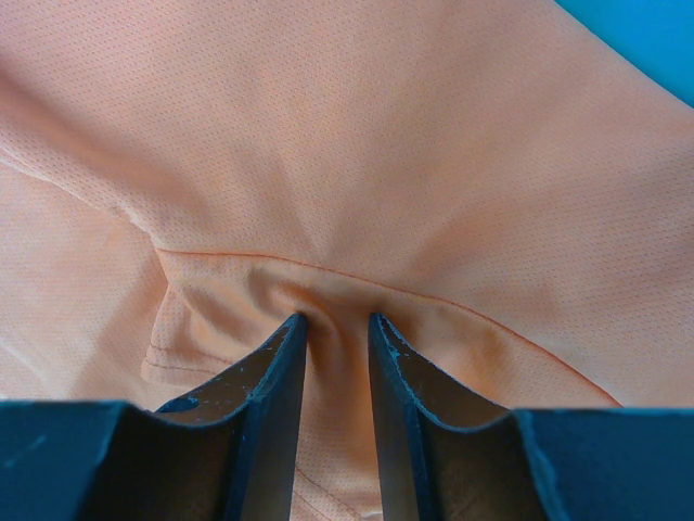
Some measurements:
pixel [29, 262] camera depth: 15.5 cm
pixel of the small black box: not found
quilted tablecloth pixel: not in the image
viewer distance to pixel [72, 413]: 3.3 cm
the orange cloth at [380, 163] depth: 13.2 cm
